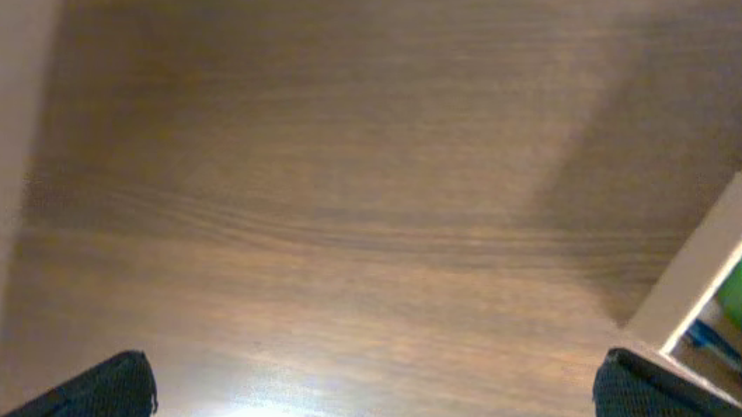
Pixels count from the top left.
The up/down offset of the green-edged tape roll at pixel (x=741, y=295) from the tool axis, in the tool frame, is 90 millimeters down.
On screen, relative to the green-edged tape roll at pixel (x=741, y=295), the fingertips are lower.
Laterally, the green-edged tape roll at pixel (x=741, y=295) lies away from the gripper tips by 214 millimeters right.
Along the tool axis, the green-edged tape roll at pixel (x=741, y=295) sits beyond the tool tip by 149 millimeters.
